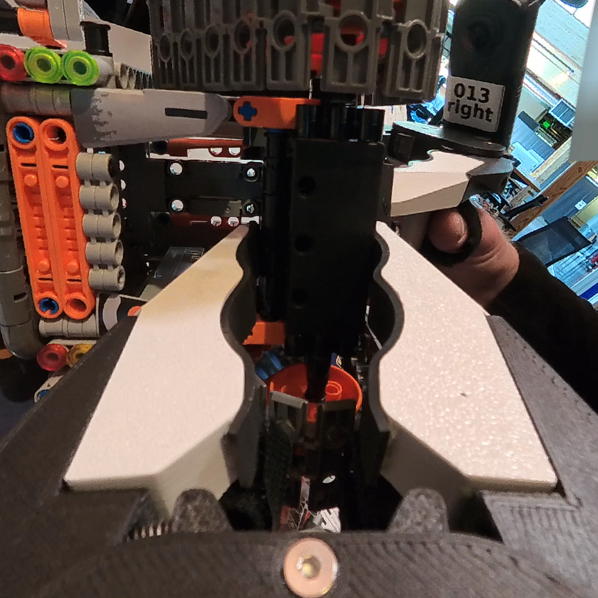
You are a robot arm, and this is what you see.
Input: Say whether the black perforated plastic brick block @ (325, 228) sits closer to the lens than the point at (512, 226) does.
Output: yes
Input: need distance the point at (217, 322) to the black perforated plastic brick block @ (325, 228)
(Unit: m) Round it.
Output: about 0.04 meters
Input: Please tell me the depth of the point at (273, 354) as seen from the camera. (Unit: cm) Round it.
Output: about 13 centimeters
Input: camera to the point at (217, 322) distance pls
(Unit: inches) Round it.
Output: about 4 inches
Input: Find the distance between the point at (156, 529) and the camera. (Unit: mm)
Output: about 68 millimeters
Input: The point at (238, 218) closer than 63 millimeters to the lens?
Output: no
